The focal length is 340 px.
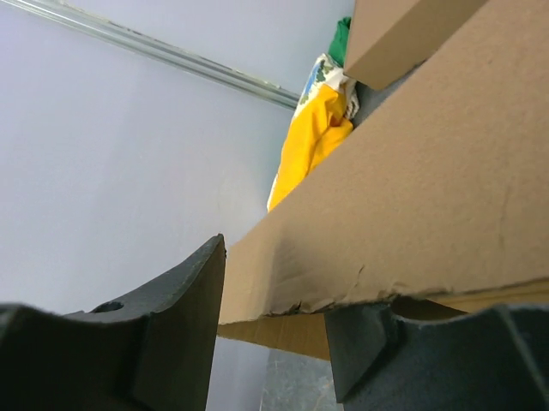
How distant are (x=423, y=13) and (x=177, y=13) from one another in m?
0.524

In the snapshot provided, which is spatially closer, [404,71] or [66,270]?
[404,71]

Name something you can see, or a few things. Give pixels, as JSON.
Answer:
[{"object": "paper box", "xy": [430, 196]}]

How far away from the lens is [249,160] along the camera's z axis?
79.6 centimetres

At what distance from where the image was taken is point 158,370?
2.53 inches

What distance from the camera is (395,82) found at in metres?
0.442

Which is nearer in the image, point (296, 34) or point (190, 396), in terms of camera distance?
point (190, 396)

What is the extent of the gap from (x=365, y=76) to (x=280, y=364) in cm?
46.2

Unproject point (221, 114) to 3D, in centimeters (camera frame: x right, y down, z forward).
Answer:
(-12.6, -22.1, 79.9)

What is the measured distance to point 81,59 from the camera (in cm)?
71.1

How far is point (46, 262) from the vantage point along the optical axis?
60.2 centimetres

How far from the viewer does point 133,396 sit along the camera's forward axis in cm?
6.0

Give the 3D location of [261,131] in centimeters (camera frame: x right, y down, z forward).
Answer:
(-3.2, -18.6, 82.7)

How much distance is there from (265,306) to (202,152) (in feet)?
2.155

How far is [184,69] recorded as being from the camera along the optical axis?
0.789m

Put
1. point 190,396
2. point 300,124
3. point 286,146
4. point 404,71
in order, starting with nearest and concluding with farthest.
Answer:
point 190,396, point 404,71, point 300,124, point 286,146

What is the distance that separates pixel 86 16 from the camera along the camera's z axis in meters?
0.705

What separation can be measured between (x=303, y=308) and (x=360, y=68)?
408 millimetres
